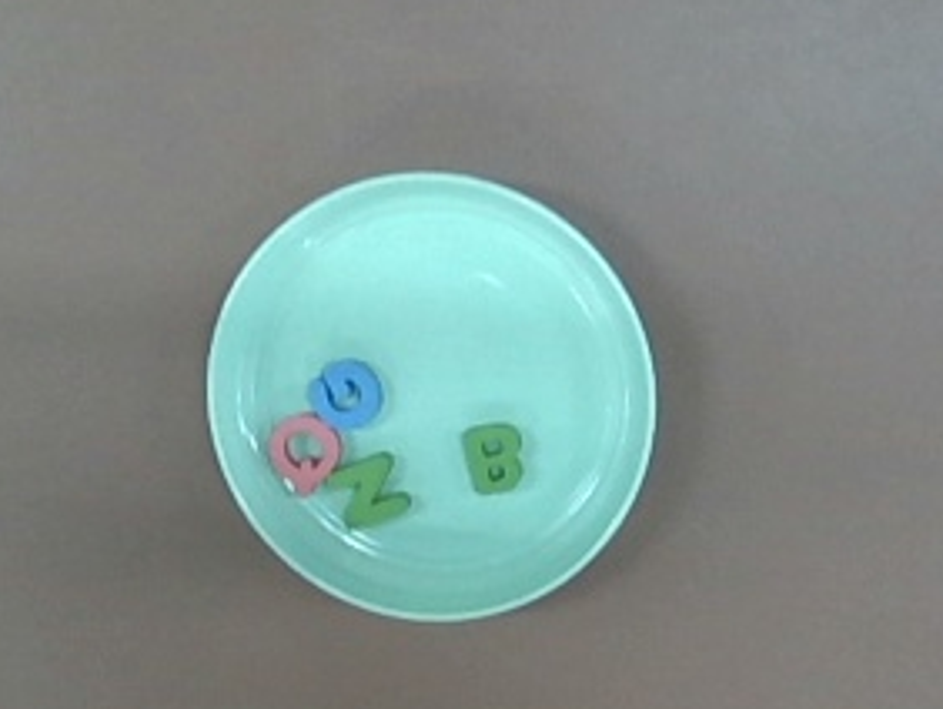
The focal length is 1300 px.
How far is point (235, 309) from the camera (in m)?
0.567
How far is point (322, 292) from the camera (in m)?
0.581
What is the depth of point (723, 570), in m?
0.596
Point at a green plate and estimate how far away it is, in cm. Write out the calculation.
Location: (489, 473)
Edge pixels: (208, 397), (653, 397)
Apparent span = 653 - 208 = 445 px
Real span ≈ 19.8 cm
Depth = focal length * real span / apparent span = 1300 * 19.8 / 445 = 57.8 cm
